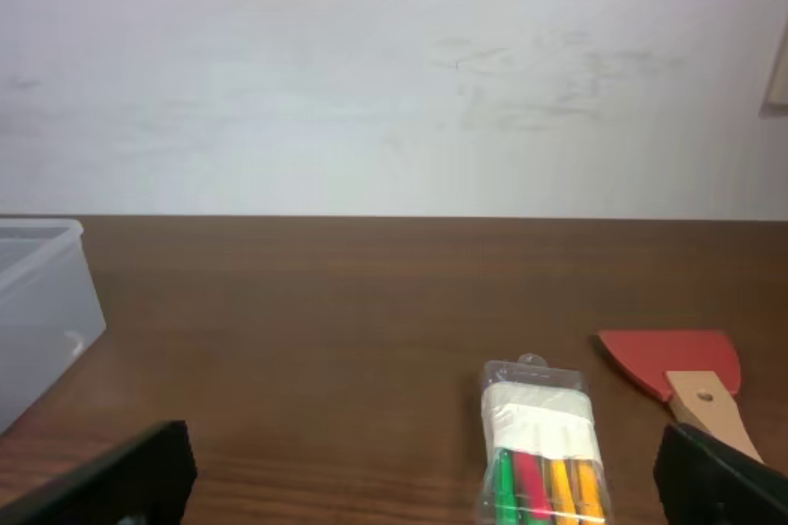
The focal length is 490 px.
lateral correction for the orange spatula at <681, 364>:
right
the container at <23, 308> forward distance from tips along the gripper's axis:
20.8 cm
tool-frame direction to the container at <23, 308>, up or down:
down
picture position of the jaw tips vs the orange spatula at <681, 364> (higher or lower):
lower
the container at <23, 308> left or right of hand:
left
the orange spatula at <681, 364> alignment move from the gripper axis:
18.9 cm to the right, then 13.8 cm down
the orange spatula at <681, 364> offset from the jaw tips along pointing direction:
21.9 cm
